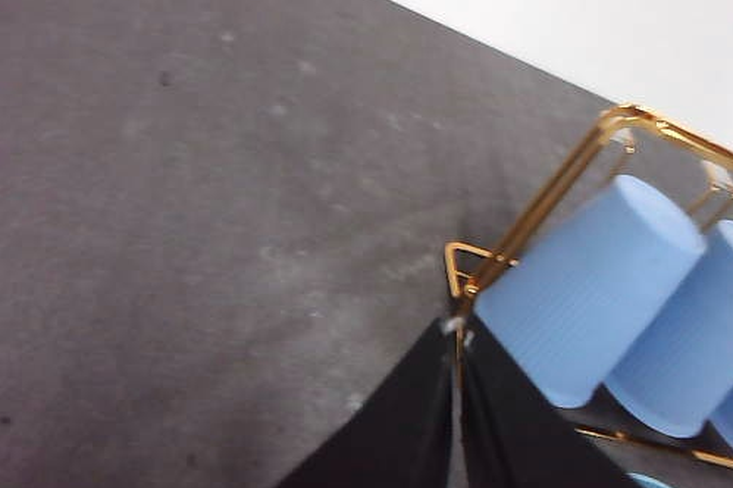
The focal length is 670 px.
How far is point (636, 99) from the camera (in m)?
0.85
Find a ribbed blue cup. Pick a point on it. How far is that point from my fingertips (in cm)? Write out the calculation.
Where the fingertips would meet: at (461, 337), depth ≈ 12.3 cm
Ribbed blue cup: at (567, 309), depth ≈ 33.8 cm
Forward = object depth - fingertip depth = 33.8 - 12.3 = 21.5 cm
Right of the fingertips ≈ 5.5 cm
Down from the fingertips ≈ 3.7 cm
Straight-line distance = sqrt(forward^2 + right^2 + down^2) = sqrt(21.5^2 + 5.5^2 + 3.7^2) = 22.5 cm
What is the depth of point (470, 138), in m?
0.60
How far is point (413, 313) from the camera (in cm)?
41.6
